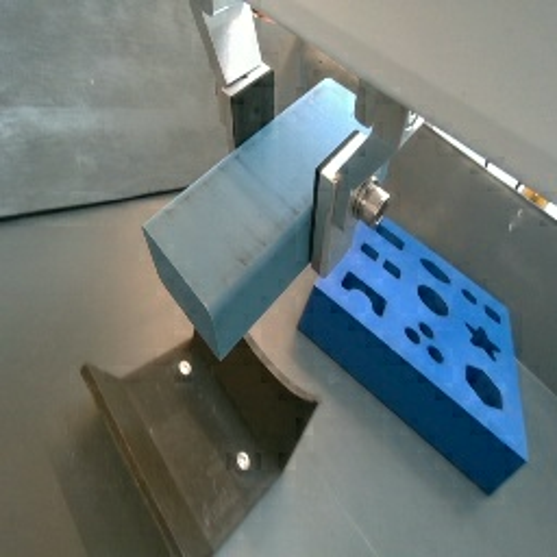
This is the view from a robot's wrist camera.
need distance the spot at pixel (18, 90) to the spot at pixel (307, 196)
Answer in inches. Approximately 14.1 inches.
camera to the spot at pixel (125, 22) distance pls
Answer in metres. Approximately 0.418 metres.
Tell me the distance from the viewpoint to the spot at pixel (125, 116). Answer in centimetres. Approximately 41.1 centimetres.
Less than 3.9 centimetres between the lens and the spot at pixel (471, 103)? No.
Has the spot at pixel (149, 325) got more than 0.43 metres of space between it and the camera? No.
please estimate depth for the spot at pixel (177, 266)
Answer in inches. Approximately 4.4 inches.
